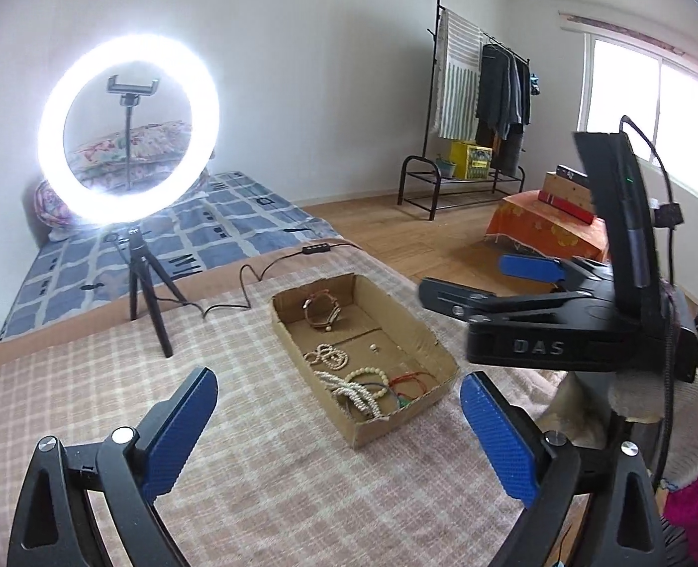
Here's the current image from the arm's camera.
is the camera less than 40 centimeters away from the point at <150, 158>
No.

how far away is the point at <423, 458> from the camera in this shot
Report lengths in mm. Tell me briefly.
The distance from the camera to the point at <423, 458> is 316 millimeters.

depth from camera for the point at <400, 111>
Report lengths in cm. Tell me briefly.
The point at <400, 111> has a depth from the camera of 200.6 centimeters.

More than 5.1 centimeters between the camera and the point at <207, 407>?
Yes.

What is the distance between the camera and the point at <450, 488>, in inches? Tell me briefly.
The point at <450, 488> lies at roughly 11.1 inches from the camera.

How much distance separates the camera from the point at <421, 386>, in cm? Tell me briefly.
Measured from the camera, the point at <421, 386> is 40.1 centimeters away.

